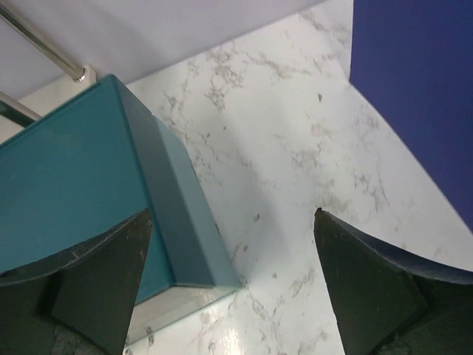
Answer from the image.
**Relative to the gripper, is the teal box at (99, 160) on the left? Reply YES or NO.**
YES.

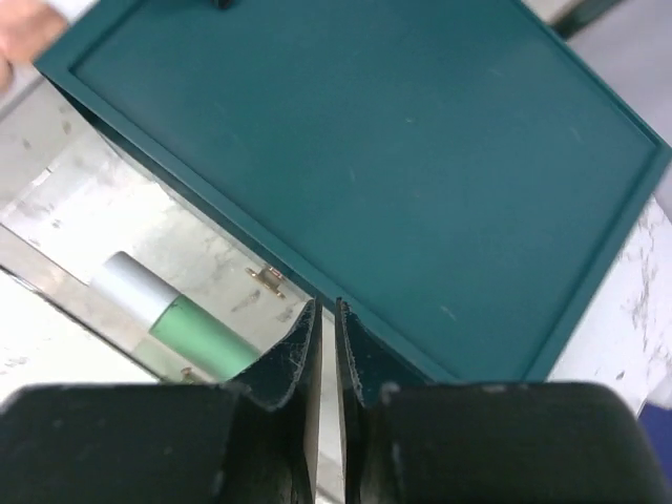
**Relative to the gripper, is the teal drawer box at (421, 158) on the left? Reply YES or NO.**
NO.

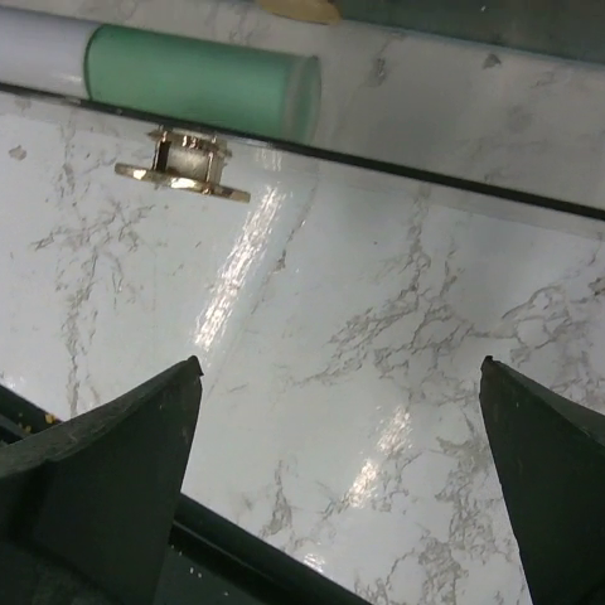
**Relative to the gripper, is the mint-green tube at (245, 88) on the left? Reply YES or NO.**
YES.

